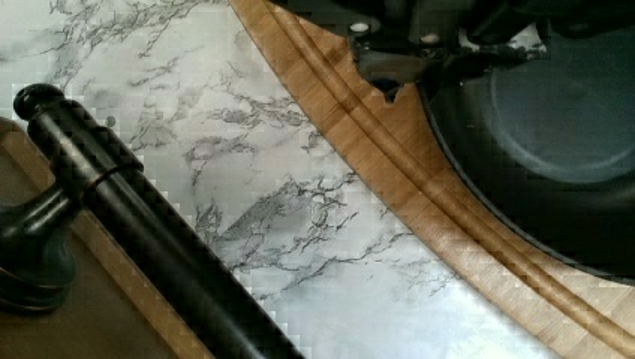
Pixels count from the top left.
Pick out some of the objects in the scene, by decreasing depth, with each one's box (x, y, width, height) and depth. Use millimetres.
round wooden board: [231, 0, 404, 358]; 224 mm
black plate: [419, 27, 216, 257]; 217 mm
wooden drawer: [0, 118, 213, 241]; 209 mm

